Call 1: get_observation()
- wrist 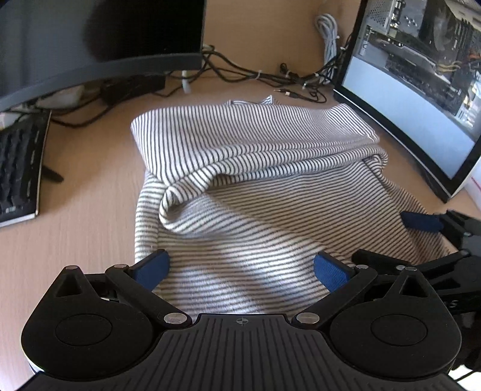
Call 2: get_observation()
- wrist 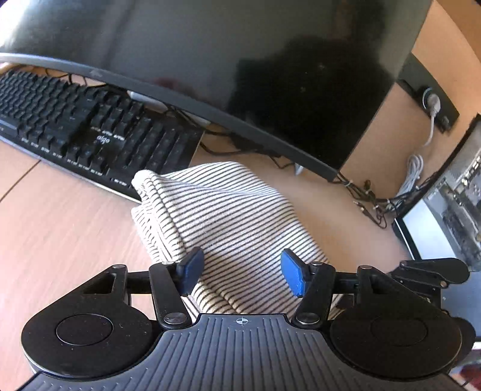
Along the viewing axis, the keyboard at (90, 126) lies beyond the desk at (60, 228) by sixty-seven millimetres.
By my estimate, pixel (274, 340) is fifty-two millimetres from the camera.
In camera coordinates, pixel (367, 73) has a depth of two hundred seventeen millimetres.
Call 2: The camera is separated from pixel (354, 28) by one hundred eighty-nine millimetres.
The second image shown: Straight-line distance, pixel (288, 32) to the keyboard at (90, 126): two hundred seventy-one millimetres.
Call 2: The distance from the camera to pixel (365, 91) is two hundred thirty-one millimetres.
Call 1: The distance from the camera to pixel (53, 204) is one hundred fifty-seven millimetres.
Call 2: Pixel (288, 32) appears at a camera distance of two hundred ten millimetres.
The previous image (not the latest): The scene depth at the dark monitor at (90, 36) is one hundred thirty-five millimetres.
